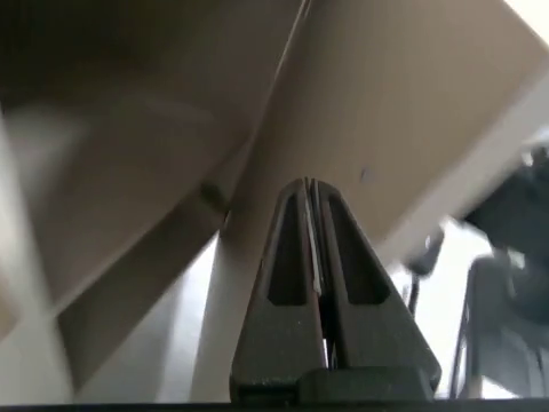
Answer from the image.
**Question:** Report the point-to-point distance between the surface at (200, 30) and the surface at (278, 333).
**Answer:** 494 mm

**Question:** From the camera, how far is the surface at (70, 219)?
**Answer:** 381 mm

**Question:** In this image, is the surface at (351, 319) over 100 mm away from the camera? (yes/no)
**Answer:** no

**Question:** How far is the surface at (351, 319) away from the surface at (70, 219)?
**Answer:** 379 mm

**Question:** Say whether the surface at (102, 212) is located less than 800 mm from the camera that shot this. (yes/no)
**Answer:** yes

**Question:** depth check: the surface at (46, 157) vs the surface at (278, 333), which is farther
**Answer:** the surface at (46, 157)

